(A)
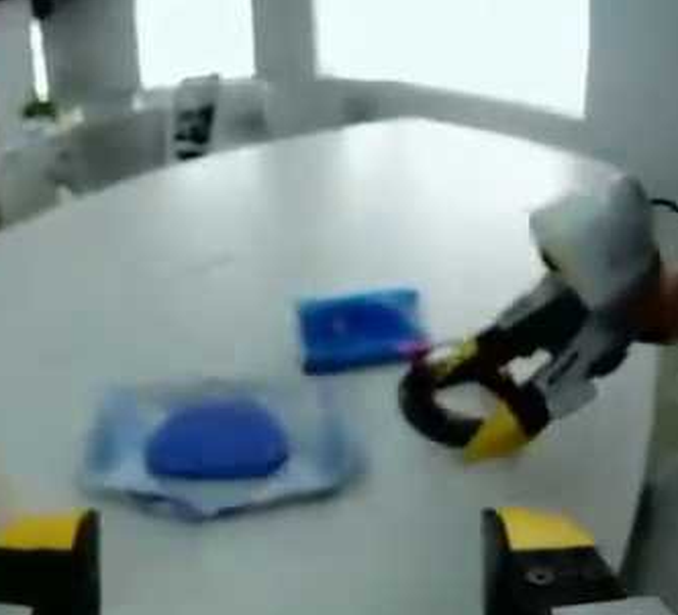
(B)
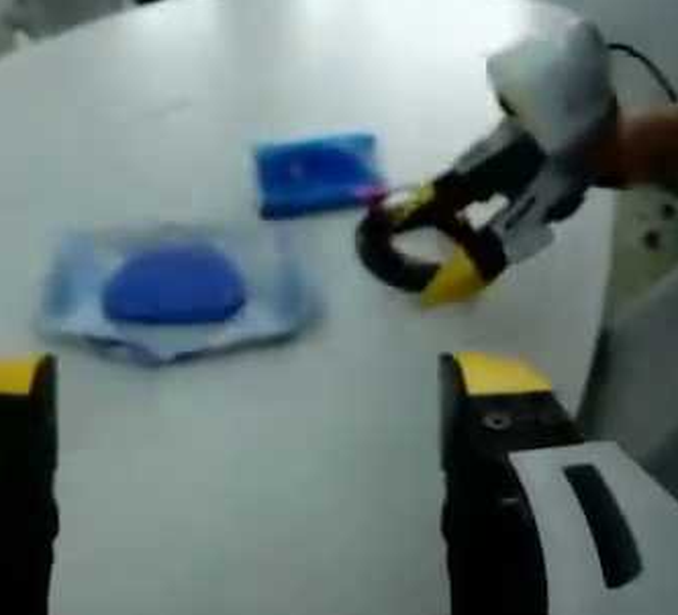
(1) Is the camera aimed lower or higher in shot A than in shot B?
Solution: higher
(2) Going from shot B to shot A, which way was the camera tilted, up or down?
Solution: up
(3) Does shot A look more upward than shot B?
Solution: yes
